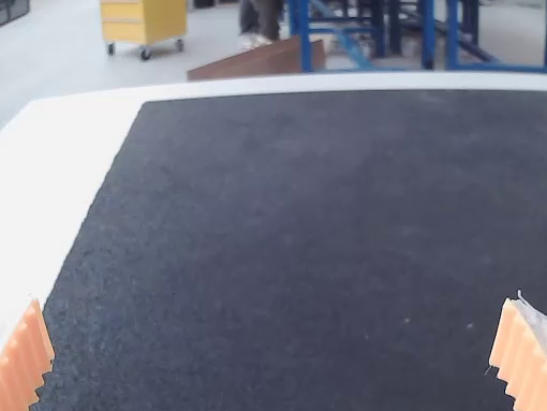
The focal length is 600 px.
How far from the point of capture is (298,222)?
22.24 inches

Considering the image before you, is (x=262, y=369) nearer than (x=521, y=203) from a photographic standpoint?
Yes

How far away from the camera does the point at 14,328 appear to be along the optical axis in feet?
0.361

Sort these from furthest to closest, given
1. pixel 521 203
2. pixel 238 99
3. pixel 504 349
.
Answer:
pixel 238 99 > pixel 521 203 > pixel 504 349

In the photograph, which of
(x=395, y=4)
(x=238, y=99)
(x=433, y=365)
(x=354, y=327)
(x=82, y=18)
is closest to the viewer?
(x=433, y=365)

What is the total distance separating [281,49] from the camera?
3.076m

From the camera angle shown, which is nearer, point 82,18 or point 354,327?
point 354,327

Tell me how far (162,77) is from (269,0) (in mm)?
932

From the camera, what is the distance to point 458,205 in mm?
583

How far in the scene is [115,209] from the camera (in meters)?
0.607

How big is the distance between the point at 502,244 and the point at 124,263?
34.4 cm

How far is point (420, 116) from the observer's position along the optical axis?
827 millimetres

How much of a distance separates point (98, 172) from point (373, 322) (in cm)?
41.9

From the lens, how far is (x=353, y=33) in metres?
4.401

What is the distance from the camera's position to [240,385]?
37.2cm

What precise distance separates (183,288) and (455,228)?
258mm

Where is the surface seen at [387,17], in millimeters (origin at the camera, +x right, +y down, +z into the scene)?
(868, -1434, 4243)

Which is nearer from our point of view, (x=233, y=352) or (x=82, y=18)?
(x=233, y=352)

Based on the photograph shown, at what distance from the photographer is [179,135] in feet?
2.604

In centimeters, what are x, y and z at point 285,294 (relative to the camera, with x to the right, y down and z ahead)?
(1.0, 7.0, 46.3)

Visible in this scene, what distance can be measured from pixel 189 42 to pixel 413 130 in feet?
15.201

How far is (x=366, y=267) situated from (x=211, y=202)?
0.193m

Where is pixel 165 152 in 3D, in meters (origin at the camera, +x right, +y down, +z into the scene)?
(-0.136, -0.067, 0.739)
